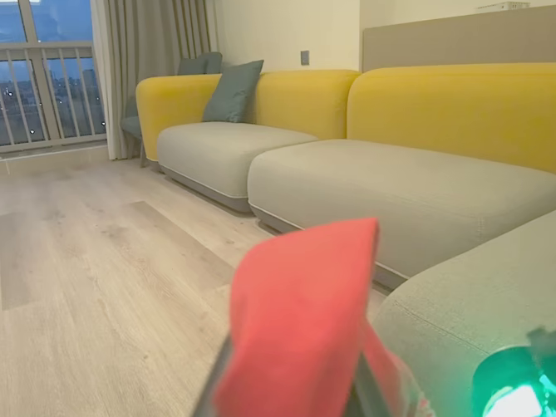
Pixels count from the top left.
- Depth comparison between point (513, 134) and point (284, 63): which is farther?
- Point (284, 63) sits farther back.
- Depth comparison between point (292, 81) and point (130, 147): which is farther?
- Point (130, 147) sits farther back.
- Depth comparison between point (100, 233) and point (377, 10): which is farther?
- Point (377, 10) sits farther back.
